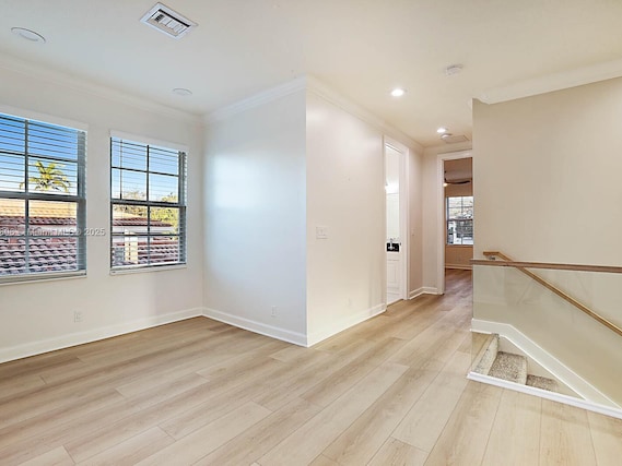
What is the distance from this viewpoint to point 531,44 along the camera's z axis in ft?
8.94

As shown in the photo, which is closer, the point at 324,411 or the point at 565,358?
the point at 324,411

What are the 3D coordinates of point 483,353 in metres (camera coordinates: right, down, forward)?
(1.64, 1.14, 3.05)

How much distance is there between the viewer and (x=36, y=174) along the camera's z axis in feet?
10.8

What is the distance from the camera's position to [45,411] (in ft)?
7.34

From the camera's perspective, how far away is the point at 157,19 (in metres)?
2.43

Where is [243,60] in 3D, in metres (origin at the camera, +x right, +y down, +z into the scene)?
(-0.63, -1.61, 3.03)

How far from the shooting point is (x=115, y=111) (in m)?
3.79

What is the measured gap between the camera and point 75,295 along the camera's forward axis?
350 cm

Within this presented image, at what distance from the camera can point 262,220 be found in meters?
3.84

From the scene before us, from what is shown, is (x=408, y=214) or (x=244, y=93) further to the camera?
(x=408, y=214)

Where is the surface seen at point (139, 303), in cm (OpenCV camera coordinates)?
(-211, 87, 401)

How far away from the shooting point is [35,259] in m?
3.29

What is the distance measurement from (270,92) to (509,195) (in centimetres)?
299

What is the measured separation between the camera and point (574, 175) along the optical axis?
3313 millimetres

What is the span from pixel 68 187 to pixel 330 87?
3.04m

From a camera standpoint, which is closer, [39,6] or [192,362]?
[39,6]

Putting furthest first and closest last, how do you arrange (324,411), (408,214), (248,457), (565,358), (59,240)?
(408,214) > (59,240) > (565,358) > (324,411) > (248,457)

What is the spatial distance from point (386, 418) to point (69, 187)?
12.5 feet

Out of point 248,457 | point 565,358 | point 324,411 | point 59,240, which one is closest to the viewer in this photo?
point 248,457

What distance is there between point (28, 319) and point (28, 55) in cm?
248

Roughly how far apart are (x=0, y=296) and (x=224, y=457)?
2.81 m

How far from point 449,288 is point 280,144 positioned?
497 centimetres
